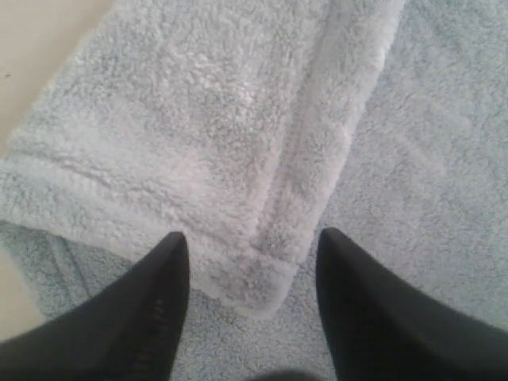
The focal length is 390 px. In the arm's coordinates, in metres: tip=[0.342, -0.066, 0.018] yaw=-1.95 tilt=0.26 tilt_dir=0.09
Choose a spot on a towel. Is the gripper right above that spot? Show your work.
Towel: at (200, 118)
Going straight down, the gripper lands at: (265, 249)
Offset right in the image ≈ -0.025 m
Offset up in the image ≈ 0.048 m
Image right, in the arm's axes = (cos(yaw), sin(yaw)) = (cos(-1.95), sin(-1.95)) = (-0.370, -0.929)
Image up, in the arm's axes = (-sin(yaw), cos(yaw)) = (0.929, -0.370)
Move = offset right × image right + offset up × image up = -0.025 × (-0.370, -0.929) + 0.048 × (0.929, -0.370) = (0.054, 0.005) m
Goal = tip + move = (0.342, -0.066) + (0.054, 0.005) = (0.396, -0.061) m
Distance to move = √(0.054² + 0.005²) = 0.054 m
Lined up (within 0.02 m)? 0.054 ≥ 0.02, so no
